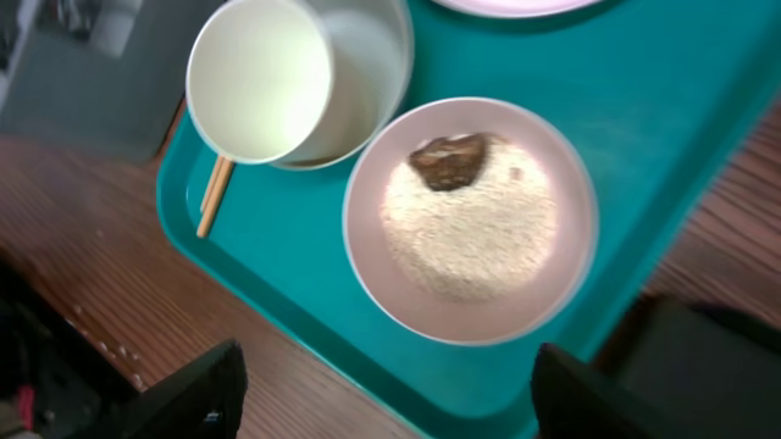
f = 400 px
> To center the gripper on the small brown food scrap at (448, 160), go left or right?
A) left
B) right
B
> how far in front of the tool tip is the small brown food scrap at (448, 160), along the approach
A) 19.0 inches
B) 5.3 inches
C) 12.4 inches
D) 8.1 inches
B
